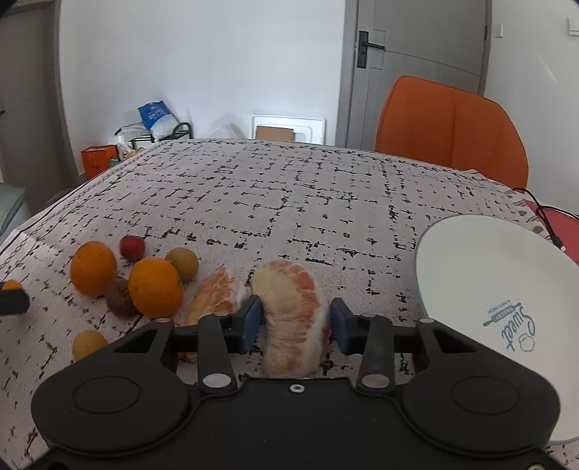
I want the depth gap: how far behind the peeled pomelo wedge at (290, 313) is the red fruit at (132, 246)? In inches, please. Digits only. 2.4
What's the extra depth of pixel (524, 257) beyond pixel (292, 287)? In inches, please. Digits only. 1.7
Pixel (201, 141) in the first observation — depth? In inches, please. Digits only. 18.4
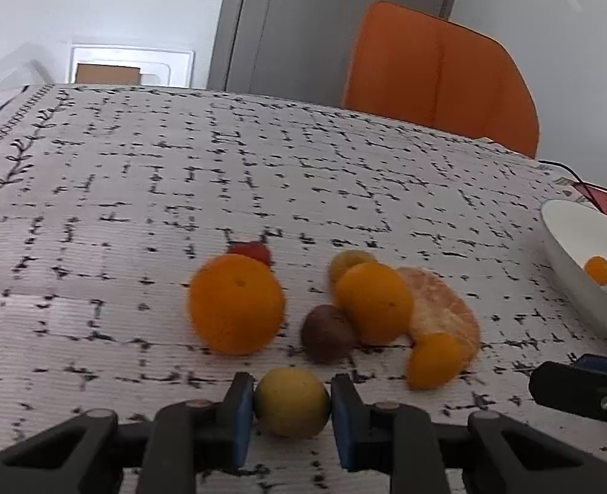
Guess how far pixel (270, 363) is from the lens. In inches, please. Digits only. 7.5
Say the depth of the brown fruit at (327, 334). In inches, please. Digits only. 7.5
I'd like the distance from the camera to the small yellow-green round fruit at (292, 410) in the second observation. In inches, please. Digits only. 5.3
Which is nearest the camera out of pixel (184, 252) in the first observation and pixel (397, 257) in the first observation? pixel (184, 252) in the first observation
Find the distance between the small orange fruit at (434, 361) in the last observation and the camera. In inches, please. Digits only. 7.6
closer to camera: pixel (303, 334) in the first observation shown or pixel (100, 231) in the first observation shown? pixel (303, 334) in the first observation shown
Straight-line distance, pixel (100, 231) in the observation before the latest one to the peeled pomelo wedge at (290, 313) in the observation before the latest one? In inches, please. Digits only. 8.9
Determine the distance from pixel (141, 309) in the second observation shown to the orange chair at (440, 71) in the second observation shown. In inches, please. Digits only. 32.2
